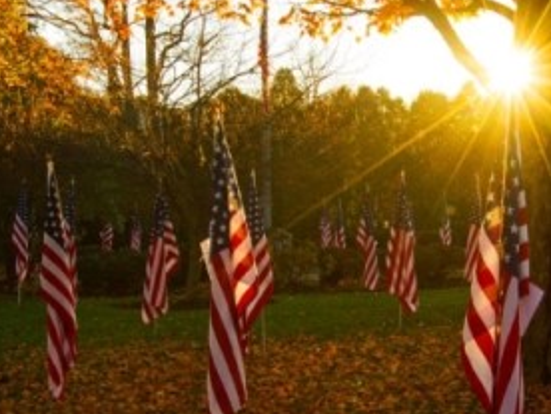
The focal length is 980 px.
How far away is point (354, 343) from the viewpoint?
17286 millimetres

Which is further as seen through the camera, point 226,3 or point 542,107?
point 226,3

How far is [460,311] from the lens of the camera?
72.1 ft

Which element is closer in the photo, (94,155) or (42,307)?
(42,307)

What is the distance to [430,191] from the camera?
54.2 metres

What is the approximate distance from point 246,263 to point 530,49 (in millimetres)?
4602

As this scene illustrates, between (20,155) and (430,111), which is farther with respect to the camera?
(430,111)

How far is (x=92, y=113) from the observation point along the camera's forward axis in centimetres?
2711

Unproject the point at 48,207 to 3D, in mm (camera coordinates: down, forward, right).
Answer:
(2, 12103, -2659)

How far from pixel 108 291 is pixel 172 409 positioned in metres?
18.8

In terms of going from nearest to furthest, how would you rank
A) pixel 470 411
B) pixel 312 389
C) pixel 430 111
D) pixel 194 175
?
pixel 470 411
pixel 312 389
pixel 194 175
pixel 430 111

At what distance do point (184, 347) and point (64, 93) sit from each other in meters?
11.7

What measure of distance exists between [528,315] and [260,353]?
10.5 m

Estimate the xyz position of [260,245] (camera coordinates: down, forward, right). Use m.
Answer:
(0.55, 14.28, -0.20)

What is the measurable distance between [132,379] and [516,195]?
30.0ft

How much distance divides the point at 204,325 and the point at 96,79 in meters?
9.11

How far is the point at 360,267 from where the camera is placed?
31.9 meters

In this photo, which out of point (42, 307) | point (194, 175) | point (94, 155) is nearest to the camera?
point (42, 307)

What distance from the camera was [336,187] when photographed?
47.6 meters

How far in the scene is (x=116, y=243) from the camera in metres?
56.5

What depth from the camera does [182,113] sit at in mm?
28289

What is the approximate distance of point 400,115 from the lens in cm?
6050

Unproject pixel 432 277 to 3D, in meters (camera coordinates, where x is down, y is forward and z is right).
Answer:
(2.27, 31.50, 5.07)
